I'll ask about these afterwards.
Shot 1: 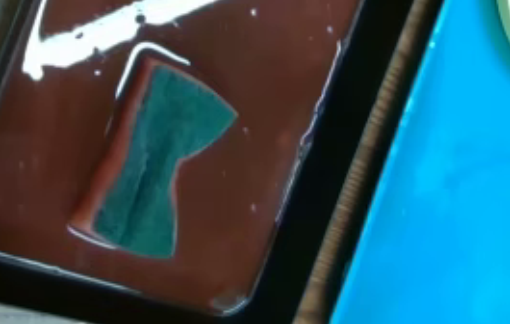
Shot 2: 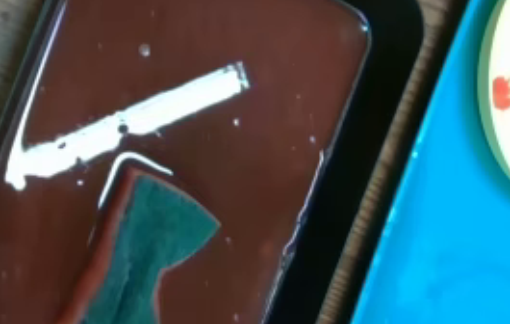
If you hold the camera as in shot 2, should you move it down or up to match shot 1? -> Down
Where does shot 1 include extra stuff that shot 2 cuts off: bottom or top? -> Bottom
